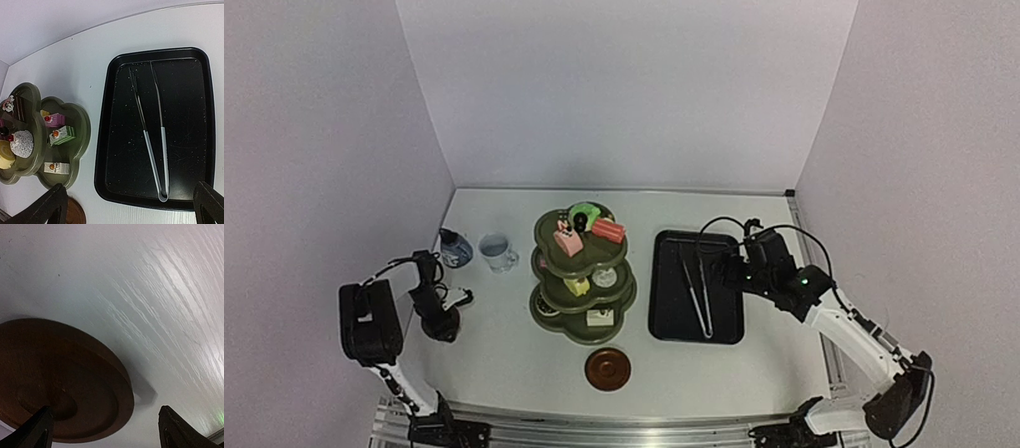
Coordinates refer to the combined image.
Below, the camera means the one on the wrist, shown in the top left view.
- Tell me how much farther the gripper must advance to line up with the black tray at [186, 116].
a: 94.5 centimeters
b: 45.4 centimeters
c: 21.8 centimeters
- c
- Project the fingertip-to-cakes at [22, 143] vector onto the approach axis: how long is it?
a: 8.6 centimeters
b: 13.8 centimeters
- b
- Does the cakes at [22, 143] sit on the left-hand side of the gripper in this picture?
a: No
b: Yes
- b
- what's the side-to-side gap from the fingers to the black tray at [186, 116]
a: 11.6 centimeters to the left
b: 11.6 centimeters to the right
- b
